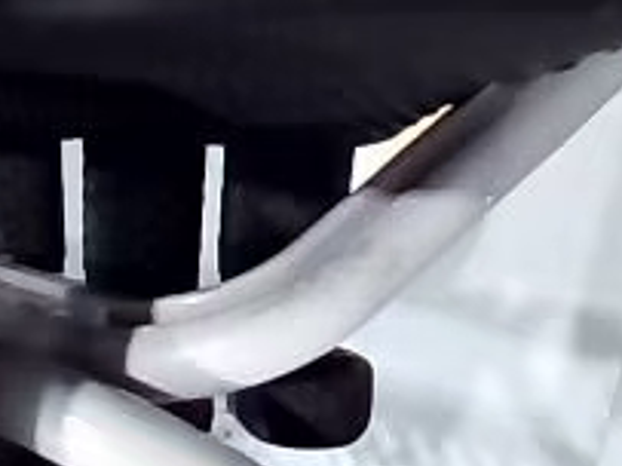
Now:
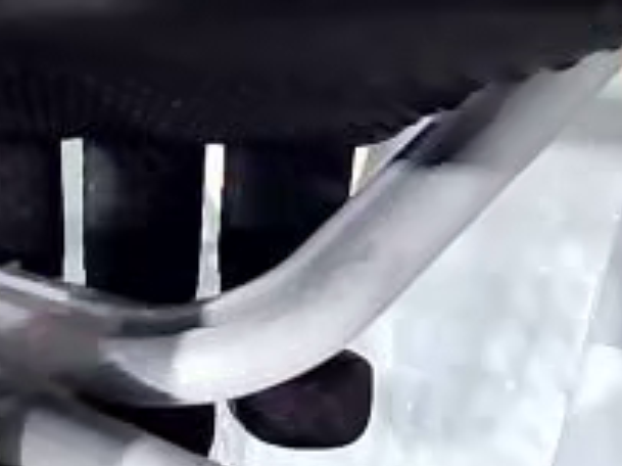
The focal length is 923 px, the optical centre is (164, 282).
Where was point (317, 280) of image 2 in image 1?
moved
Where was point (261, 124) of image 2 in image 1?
on the gripper
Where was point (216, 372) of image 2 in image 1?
moved
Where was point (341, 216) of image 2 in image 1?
moved
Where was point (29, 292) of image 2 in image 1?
moved
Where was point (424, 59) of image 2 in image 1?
on the gripper
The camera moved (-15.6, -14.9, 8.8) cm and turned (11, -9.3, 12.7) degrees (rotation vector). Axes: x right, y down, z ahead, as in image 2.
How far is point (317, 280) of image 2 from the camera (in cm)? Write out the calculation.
Match in image 1: it moved, so can't triangulate
Depth by eye: about 9.2 cm
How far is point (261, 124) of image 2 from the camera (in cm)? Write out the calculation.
Match in image 1: it moves with the camera, so can't triangulate
Depth by eye: about 8.1 cm
